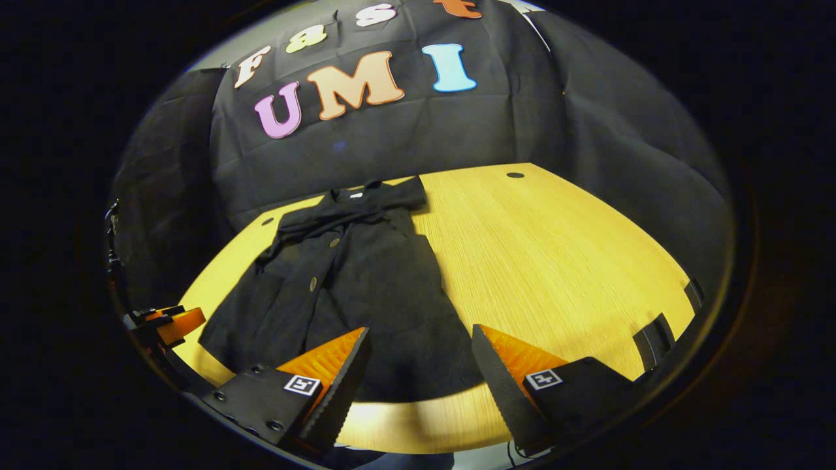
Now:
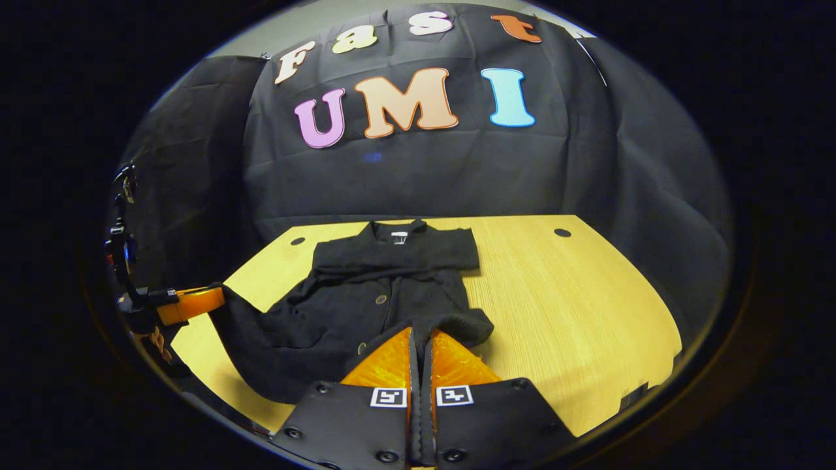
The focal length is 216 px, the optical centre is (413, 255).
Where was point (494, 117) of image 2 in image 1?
[437, 85]
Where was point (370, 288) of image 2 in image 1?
[327, 237]
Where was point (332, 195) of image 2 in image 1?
[296, 178]
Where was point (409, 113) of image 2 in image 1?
[358, 93]
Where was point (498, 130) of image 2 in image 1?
[442, 96]
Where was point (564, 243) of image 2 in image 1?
[517, 183]
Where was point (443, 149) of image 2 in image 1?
[393, 119]
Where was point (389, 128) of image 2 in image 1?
[341, 108]
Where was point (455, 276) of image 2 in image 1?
[403, 213]
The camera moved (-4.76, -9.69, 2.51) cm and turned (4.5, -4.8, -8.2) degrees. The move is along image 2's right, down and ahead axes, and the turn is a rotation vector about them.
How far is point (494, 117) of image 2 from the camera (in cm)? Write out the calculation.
Same point in image 1: (437, 85)
Lens distortion: too large to triangulate
Depth ~ 55.7 cm
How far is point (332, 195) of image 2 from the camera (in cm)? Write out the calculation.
Same point in image 1: (296, 178)
Lens distortion: too large to triangulate
Depth ~ 85.2 cm
